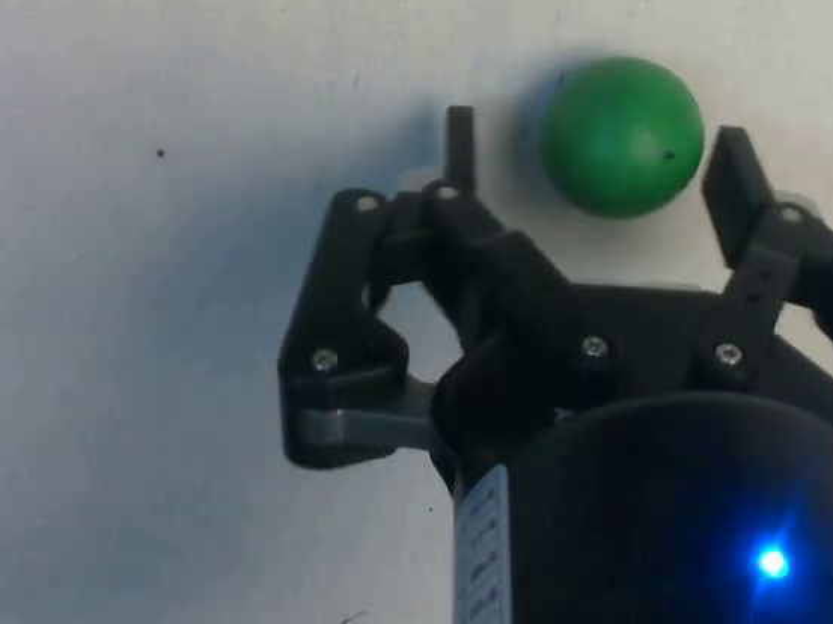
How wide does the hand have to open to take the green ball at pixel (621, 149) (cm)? 4.1
